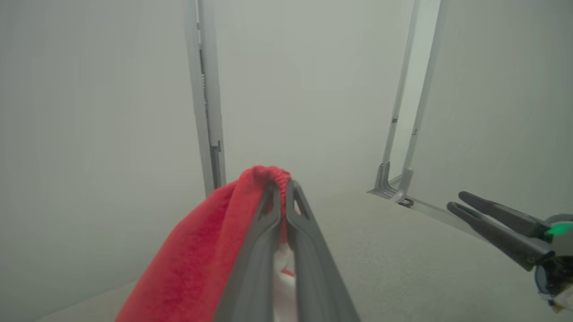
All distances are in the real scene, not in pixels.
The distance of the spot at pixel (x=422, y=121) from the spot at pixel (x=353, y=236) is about ninety centimetres.
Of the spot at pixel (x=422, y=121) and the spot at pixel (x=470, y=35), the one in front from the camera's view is the spot at pixel (x=470, y=35).
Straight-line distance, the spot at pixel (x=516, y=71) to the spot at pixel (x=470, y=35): twenty-three centimetres.
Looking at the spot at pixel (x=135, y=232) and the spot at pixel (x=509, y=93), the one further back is the spot at pixel (x=509, y=93).
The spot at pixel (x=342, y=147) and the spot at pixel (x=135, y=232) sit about eighty-two centimetres from each other.
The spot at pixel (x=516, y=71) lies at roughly seventy-seven centimetres from the camera.
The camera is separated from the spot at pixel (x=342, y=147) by ninety-nine centimetres.
